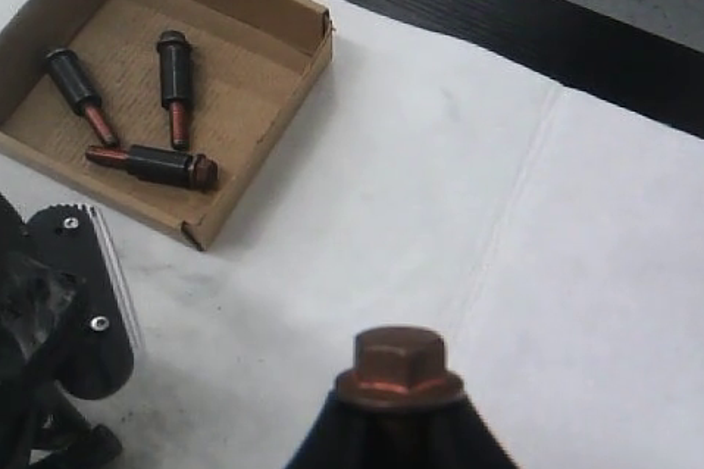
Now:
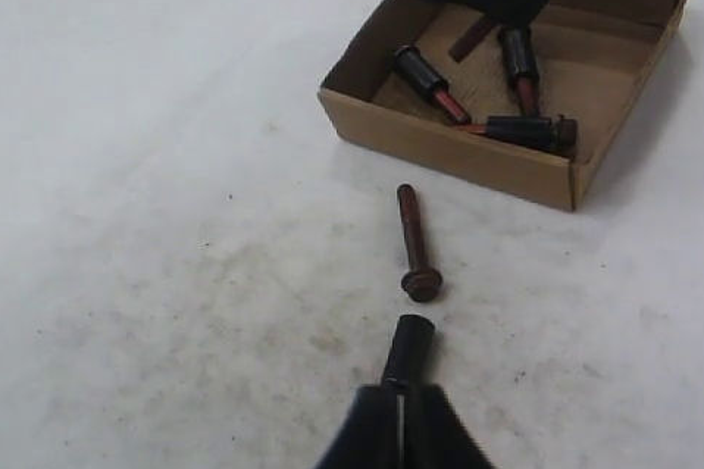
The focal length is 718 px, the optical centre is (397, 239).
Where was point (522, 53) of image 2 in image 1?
[176, 76]
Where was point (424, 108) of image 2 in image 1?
[75, 119]
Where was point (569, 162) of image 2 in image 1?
[182, 224]
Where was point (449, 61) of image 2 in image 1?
[109, 63]
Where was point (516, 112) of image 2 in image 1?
[165, 139]
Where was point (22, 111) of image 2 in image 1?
out of view
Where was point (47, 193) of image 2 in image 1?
out of view
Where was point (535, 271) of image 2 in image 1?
[159, 311]
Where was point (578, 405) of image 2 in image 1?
[173, 444]
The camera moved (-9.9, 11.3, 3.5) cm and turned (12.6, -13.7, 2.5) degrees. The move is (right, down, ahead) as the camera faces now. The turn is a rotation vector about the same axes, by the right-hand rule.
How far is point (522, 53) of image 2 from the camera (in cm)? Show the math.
Same point in image 1: (176, 76)
Lens distortion: small
With the camera's turn undone = (176, 76) rotated by (-12.6, 13.7, -2.5) degrees = (355, 246)
Parallax in y = 246 - 53 = 193 px
Pixels from centre = 246 - 239 = 7 px
Depth = (focal length × move down - pixels from centre × move ahead) / parallax = (718 × 11.3 - 7 × 3.5) / 193 = (8113.4 - 24.5) / 193 = 8088.9 / 193 = 41.9 cm
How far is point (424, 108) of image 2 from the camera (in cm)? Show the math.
Same point in image 1: (75, 119)
Lens distortion: small
With the camera's turn undone = (75, 119) rotated by (-12.6, 13.7, -2.5) degrees = (266, 291)
Parallax in y = 291 - 108 = 183 px
Pixels from centre = 291 - 239 = 52 px
Depth = (focal length × move down - pixels from centre × move ahead) / parallax = (718 × 11.3 - 52 × 3.5) / 183 = (8113.4 - 182) / 183 = 7931.4 / 183 = 43.3 cm
